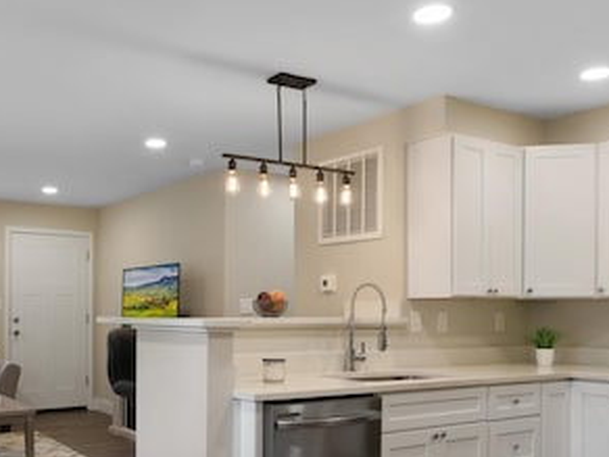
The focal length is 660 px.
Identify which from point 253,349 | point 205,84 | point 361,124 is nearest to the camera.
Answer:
point 253,349

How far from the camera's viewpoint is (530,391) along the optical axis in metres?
3.81

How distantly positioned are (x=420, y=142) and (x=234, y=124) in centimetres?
127

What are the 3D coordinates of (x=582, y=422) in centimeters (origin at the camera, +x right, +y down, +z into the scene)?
(154, 111, 397)

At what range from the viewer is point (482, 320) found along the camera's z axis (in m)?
4.61

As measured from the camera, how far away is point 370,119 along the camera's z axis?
4663mm

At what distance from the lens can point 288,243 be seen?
668 cm

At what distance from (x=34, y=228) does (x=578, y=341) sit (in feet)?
19.0

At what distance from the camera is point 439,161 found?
4177mm

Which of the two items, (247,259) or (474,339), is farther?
(247,259)

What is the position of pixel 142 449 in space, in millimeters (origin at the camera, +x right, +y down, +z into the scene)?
(-775, 1065, 3024)

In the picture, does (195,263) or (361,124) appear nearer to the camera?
(361,124)

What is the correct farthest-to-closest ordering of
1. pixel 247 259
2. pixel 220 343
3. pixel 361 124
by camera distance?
pixel 247 259
pixel 361 124
pixel 220 343

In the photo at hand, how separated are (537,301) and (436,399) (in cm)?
192

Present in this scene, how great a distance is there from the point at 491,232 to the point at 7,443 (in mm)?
4426

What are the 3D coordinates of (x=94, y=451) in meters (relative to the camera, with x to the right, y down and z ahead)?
(-1.81, 1.94, 5.38)

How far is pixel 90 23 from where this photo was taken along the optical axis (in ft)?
9.86

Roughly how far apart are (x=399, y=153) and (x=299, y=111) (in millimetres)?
690

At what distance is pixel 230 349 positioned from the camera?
2.69 meters

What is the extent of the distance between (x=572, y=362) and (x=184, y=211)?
374cm

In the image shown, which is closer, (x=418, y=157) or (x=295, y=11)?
(x=295, y=11)

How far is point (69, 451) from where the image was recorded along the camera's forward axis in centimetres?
531

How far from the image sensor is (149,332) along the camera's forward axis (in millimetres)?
3055
